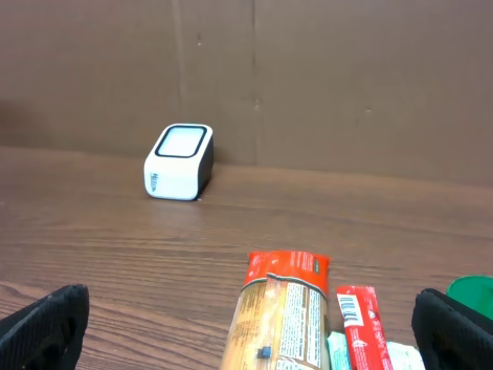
How much should the hand move in the plane normal to the approach direction to point right at the red pack at 367,349? Answer in inches. Right by 3 inches; down by 6 inches.
How far must the fingertips go to be at the long pasta pack at 279,328? Answer in inches. 7 inches.
